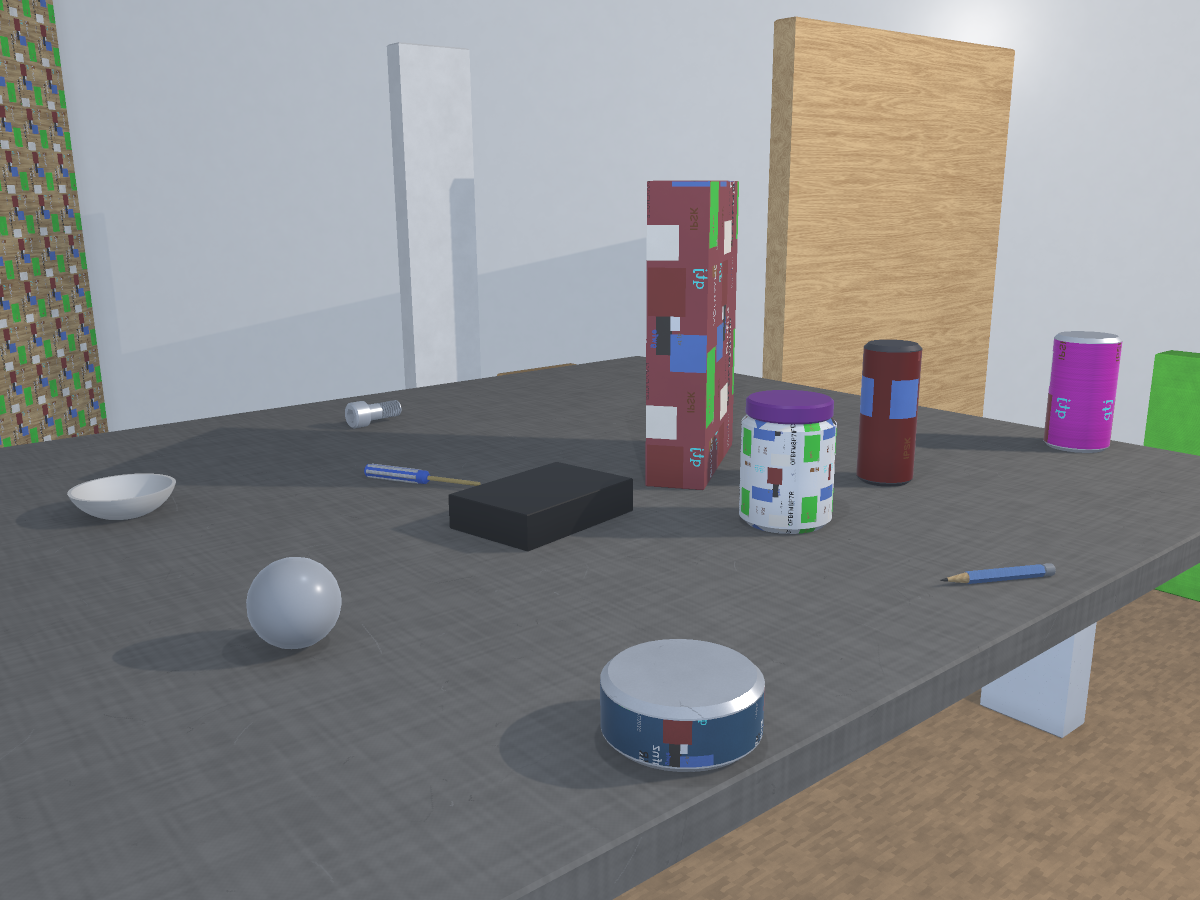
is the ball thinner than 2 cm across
No
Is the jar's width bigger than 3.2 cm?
Yes
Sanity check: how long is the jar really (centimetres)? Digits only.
11.8
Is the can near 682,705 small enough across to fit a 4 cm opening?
No
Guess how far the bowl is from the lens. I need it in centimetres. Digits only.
93.5
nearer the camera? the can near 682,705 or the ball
can
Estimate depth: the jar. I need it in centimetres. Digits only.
82.3
